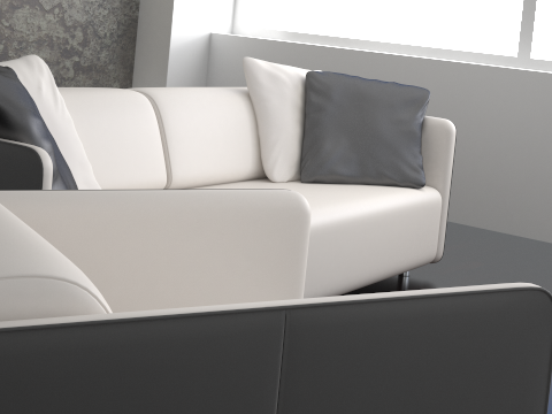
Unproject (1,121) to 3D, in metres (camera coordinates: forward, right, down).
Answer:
(2.42, -0.63, -0.20)

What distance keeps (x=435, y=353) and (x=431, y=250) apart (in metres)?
2.80

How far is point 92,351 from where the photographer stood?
1.15 metres

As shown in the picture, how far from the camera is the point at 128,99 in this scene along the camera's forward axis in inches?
138

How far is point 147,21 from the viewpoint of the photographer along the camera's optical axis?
6232mm

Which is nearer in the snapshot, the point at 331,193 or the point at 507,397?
the point at 507,397

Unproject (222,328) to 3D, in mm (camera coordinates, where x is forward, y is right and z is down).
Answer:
(1219, -60, 139)

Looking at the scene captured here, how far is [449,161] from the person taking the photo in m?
4.15

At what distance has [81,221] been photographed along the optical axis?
1854 millimetres

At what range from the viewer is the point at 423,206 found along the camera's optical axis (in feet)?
13.1

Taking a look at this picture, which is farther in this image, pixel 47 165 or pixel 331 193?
pixel 331 193

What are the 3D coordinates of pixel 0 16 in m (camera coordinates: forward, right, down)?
(5.49, -1.46, -1.02)

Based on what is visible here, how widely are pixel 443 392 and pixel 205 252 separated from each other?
2.32 feet

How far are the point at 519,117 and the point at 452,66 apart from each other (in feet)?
1.58

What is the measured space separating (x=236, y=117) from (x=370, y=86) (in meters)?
0.61

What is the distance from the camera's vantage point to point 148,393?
119 centimetres

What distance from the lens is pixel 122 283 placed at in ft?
6.28

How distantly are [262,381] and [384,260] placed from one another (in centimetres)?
258

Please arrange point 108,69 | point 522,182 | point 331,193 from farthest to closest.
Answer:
point 108,69 > point 522,182 > point 331,193

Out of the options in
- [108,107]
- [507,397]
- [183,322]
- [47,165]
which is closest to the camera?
[183,322]

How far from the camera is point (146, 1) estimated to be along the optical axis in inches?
245

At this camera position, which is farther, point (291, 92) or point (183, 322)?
point (291, 92)

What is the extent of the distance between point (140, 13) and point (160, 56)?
32 centimetres
